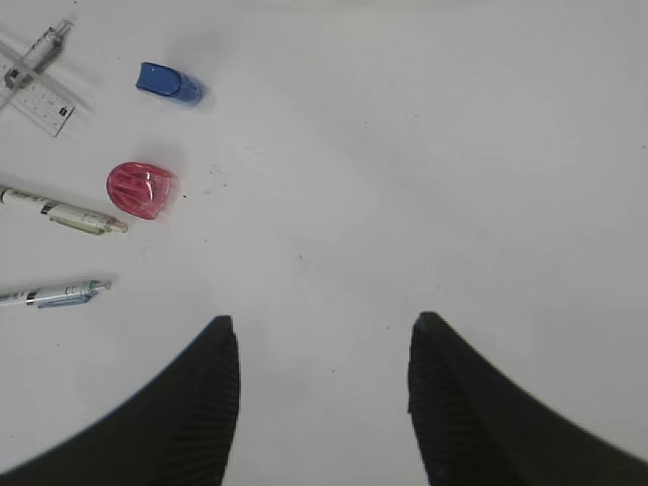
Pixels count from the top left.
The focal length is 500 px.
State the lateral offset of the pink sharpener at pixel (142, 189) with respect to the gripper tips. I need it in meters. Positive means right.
-0.122
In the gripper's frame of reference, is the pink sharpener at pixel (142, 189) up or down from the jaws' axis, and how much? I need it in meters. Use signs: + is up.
-0.050
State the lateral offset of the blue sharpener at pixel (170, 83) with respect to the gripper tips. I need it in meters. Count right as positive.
-0.093
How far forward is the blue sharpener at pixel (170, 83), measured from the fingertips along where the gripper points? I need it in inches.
9.2
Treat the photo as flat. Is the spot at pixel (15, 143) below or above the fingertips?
above
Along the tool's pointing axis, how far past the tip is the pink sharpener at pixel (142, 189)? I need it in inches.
9.2
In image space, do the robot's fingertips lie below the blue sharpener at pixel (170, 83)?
yes
